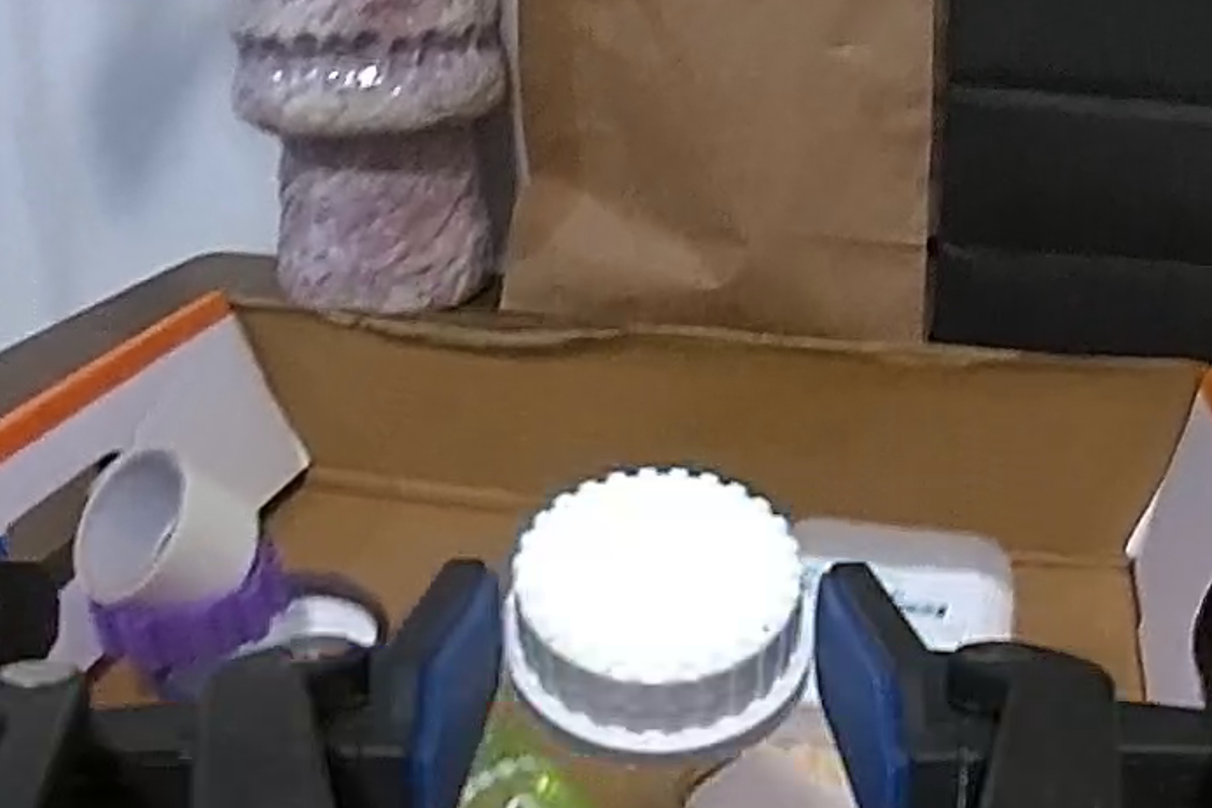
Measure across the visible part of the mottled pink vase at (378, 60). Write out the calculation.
Real size ≈ 13.3 cm
Edges: (234, 64), (505, 58)
Apparent size = sqrt((505 - 234)^2 + (64 - 58)^2) = 271 px
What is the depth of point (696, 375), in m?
0.413
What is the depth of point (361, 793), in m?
0.092
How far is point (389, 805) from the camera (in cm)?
9.2
